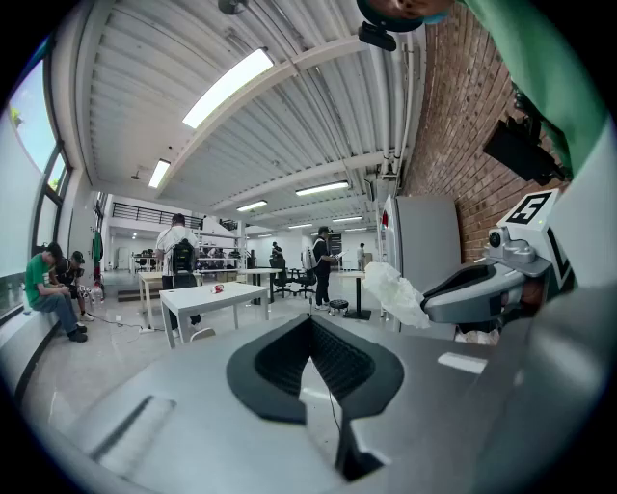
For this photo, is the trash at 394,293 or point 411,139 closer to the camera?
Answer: The trash at 394,293
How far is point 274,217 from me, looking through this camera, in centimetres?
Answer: Around 507 cm
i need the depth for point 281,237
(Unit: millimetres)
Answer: Around 5520 mm
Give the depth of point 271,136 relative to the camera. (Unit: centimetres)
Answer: Around 195 cm
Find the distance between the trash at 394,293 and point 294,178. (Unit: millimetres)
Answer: Around 3359 mm
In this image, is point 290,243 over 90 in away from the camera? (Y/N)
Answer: Y
